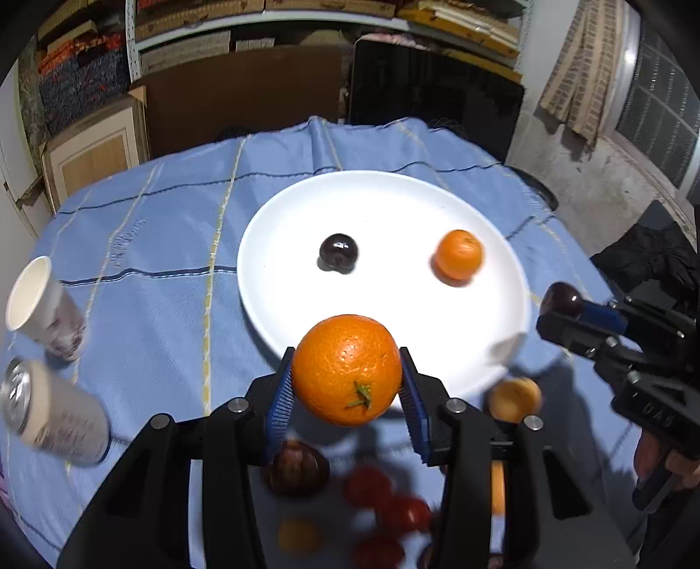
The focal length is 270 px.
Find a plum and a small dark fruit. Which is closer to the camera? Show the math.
Plum: at (561, 300), depth ≈ 11.7 cm
Small dark fruit: at (337, 251), depth ≈ 22.0 cm
Compare the depths: 11.7 < 22.0
Closer: plum
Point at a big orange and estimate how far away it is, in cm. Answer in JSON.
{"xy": [346, 370], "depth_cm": 9.0}
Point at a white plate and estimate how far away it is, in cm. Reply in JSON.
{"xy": [280, 245], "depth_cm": 23.8}
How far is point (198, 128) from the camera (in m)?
0.860
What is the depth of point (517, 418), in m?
0.147
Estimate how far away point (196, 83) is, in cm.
71.3
